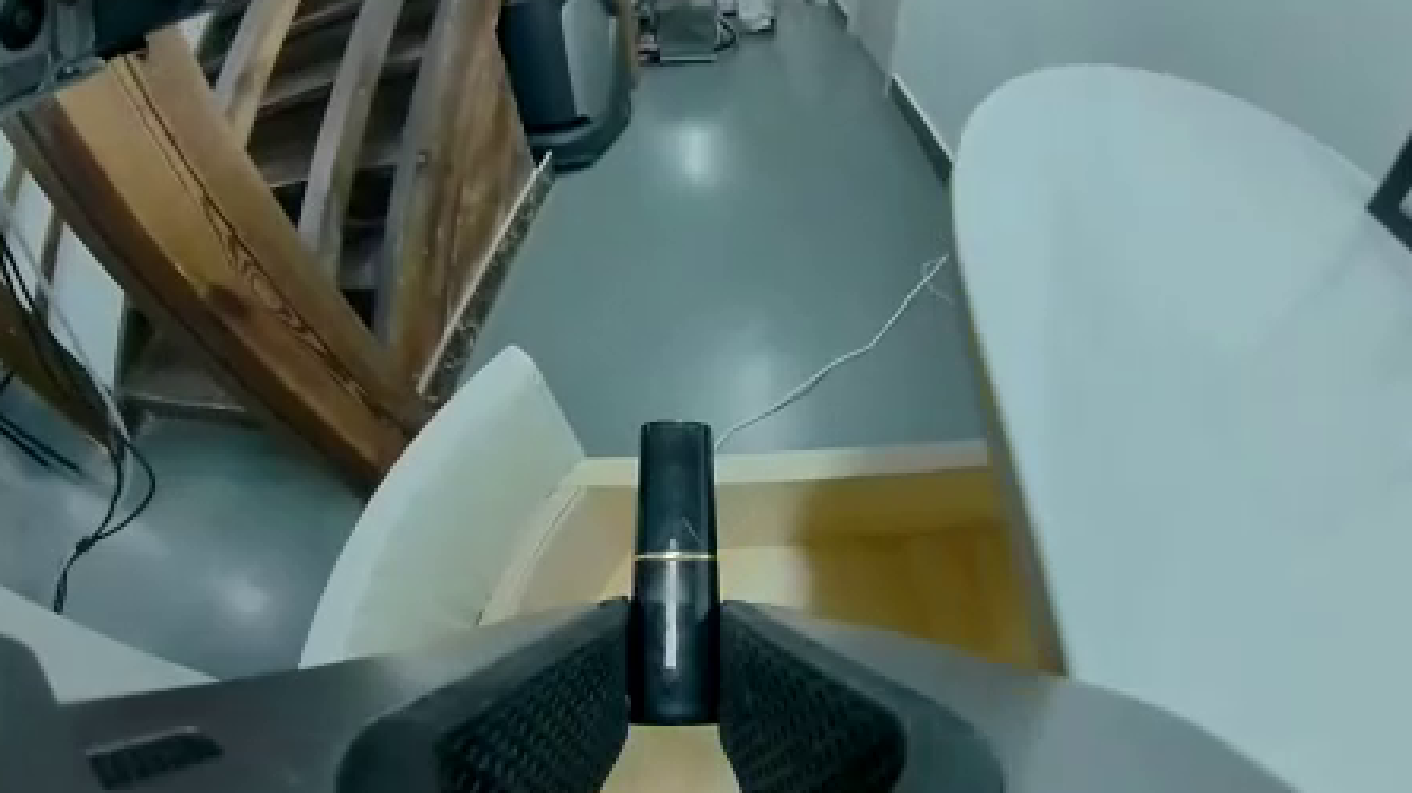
Prompt: Is the black makeup tube more than 1 cm in width? Return a boolean.
Response: True

Prompt: Let me know the depth of the black makeup tube.
Response: Approx. 11.5 cm

